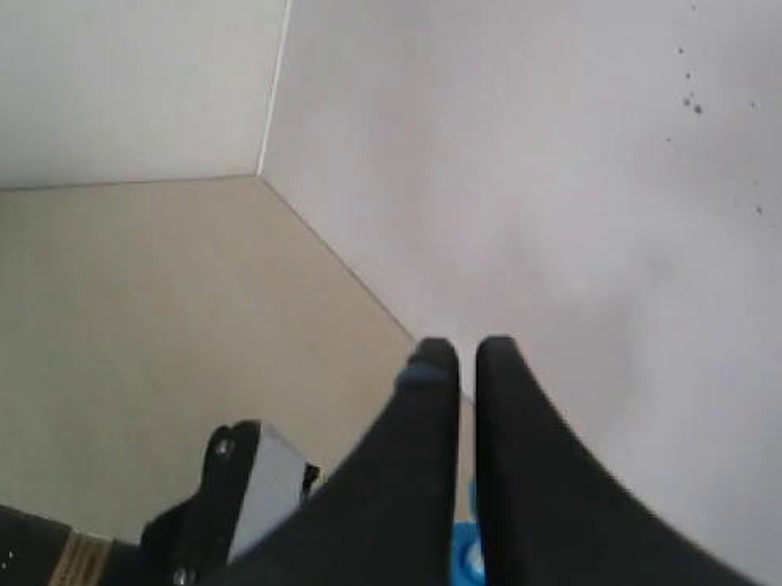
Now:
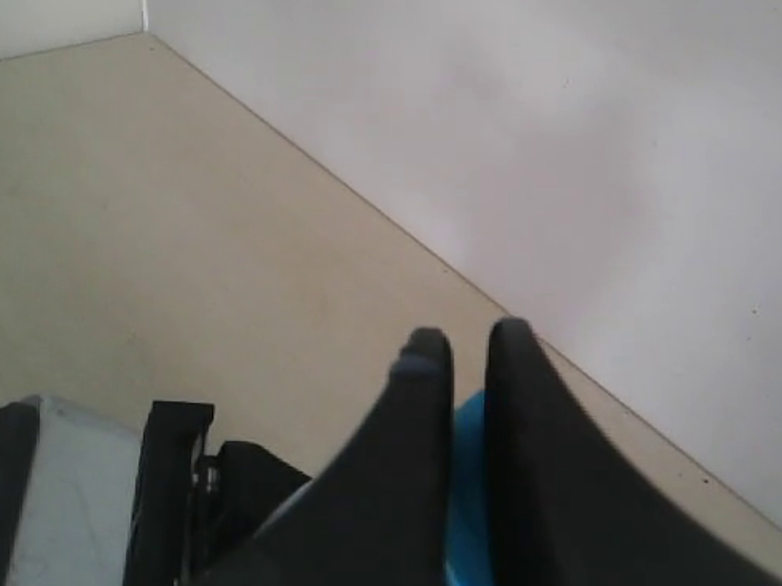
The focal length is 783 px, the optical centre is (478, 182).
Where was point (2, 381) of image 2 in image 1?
[123, 472]
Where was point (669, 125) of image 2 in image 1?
[638, 357]
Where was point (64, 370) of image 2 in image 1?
[168, 472]
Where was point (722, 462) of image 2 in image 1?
out of view
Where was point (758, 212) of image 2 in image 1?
[696, 432]
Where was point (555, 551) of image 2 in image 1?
on the gripper
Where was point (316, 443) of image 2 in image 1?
hidden
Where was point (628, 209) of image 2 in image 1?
[604, 418]
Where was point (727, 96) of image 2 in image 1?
[678, 342]
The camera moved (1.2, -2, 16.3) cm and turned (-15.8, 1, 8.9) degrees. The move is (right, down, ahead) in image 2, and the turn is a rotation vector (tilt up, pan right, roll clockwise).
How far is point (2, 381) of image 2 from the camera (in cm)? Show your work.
Same point in image 1: (123, 472)
Lens distortion: small
Without the rotation = (123, 472) rotated by (15.8, -1, -8.9) degrees = (161, 294)
Disparity in x = 161 - 2 = 159 px
Pixels from centre = 161 - 478 = -317 px
Depth = (focal length · move right - pixels from centre · move ahead) / disparity = (783 · 1.2 - (-317) · 16.3) / 159 = (939.6 - (-5167.1)) / 159 = 6106.7 / 159 = 38.4 cm
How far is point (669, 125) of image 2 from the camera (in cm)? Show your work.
Same point in image 1: (638, 357)
Lens distortion: small
Without the rotation = (638, 357) rotated by (15.8, -1, -8.9) degrees = (629, 114)
Disparity in x = 629 - 669 = -40 px
Pixels from centre = 629 - 478 = 151 px
Depth = (focal length · move right - pixels from centre · move ahead) / disparity = (783 · 1.2 - 151 · 16.3) / (-40) = (939.6 - 2461.3) / (-40) = -1521.7 / (-40) = 38.0 cm
